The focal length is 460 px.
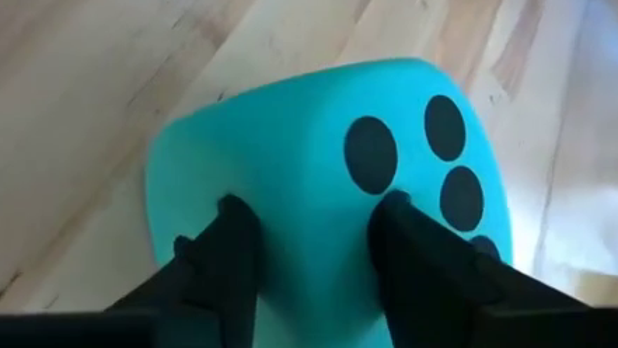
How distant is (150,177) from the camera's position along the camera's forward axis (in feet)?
0.370

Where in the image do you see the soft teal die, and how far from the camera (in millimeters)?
[325,216], 90 millimeters

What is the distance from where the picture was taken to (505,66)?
21.3cm

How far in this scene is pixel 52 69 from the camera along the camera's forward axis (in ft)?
0.332

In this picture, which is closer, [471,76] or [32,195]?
[32,195]

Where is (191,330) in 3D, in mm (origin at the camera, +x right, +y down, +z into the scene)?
(-13, 17, 51)

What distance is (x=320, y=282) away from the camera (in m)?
0.090

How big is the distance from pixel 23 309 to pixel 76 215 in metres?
0.023

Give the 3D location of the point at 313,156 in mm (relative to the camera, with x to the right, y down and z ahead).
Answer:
(1, -3, 89)

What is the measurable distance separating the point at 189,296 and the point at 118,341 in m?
0.027

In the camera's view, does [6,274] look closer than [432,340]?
No

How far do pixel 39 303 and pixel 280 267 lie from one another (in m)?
0.057

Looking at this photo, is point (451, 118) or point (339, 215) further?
point (451, 118)

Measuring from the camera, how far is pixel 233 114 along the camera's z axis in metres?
0.095

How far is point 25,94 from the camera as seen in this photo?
98 mm

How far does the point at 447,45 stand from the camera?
0.187 metres

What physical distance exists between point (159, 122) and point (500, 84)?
159 mm

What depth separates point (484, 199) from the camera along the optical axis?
0.387ft
